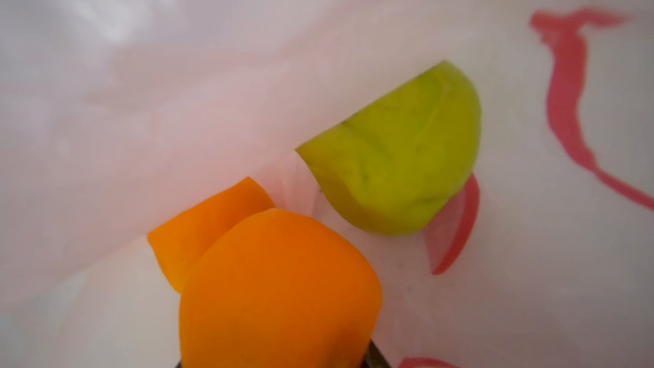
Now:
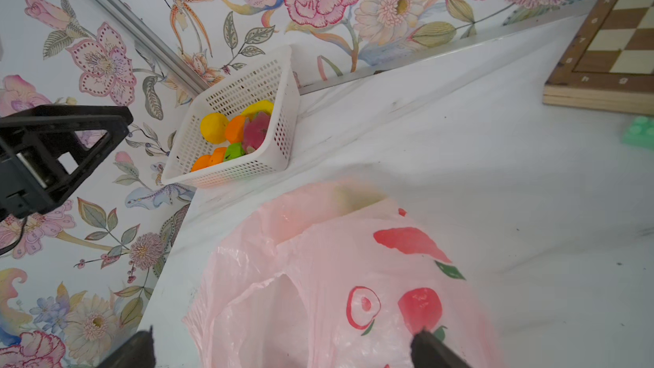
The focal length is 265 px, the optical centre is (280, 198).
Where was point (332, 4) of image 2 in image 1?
out of view
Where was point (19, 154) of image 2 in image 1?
out of view
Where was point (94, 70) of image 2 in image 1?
out of view
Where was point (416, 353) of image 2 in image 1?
on the gripper
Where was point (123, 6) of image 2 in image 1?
out of view
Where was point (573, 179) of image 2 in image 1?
out of view
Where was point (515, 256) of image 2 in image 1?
out of view
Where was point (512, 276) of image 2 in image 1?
out of view
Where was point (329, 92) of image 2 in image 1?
out of view
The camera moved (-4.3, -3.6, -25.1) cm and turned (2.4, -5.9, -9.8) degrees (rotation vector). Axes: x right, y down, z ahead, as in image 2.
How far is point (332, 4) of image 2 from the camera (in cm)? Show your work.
Match in image 1: out of view, so can't triangulate
Estimated depth ≈ 46.9 cm
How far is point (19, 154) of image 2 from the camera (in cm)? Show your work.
Match in image 1: out of view, so can't triangulate
Estimated depth ≈ 18.6 cm
